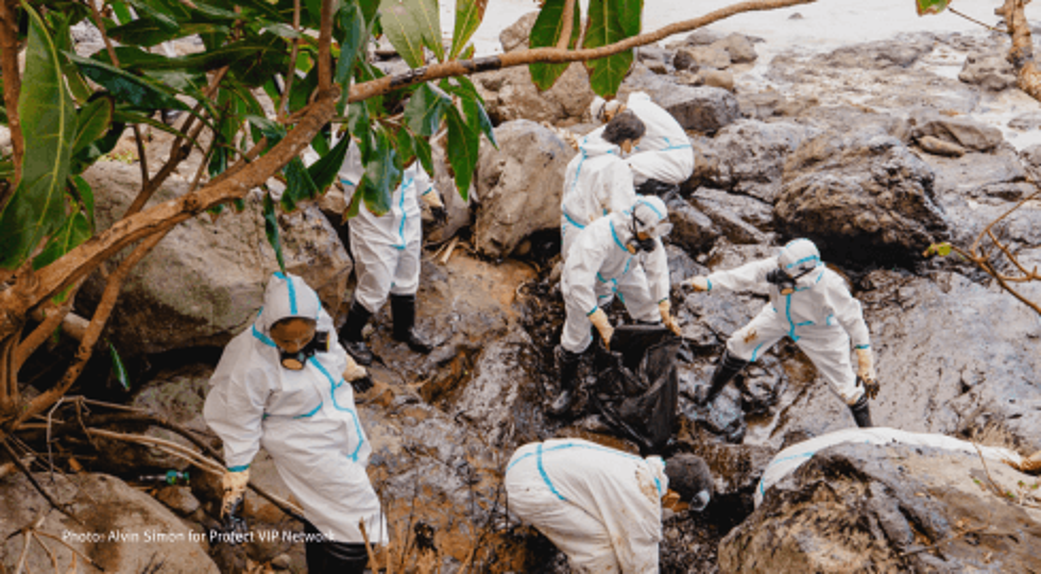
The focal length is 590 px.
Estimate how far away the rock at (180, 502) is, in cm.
273.0
